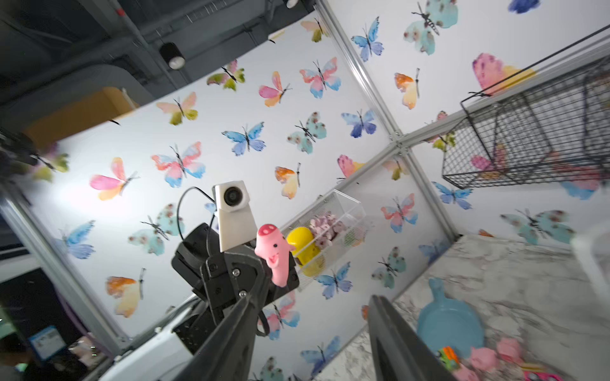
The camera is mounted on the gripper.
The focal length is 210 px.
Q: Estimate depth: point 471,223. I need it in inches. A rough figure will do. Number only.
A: 29
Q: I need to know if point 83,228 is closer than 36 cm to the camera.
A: No
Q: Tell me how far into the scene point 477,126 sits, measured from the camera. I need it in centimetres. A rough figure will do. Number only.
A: 52
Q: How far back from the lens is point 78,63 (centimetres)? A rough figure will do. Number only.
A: 174
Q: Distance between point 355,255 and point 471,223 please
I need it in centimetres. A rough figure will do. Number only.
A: 41
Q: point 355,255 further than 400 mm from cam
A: Yes
